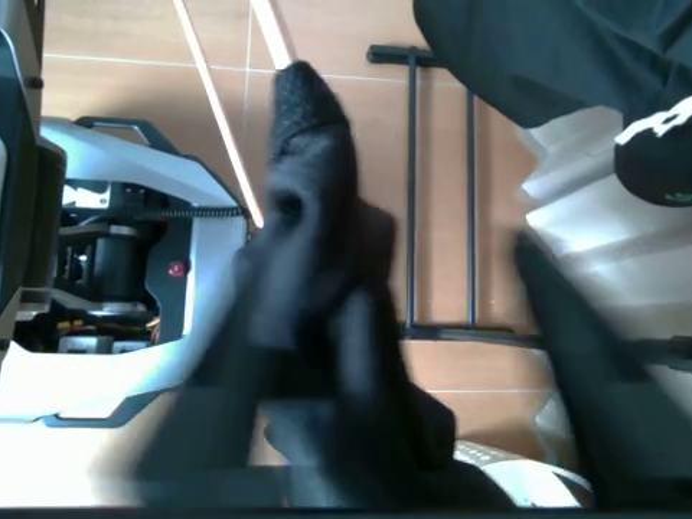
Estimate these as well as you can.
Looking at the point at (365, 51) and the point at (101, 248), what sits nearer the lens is the point at (101, 248).
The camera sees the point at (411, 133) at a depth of 121.7cm.
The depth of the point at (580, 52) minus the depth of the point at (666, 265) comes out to -33.8cm.
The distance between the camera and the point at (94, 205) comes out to 93.5cm.
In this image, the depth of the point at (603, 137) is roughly 96.9cm.
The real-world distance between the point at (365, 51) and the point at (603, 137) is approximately 63.4cm.
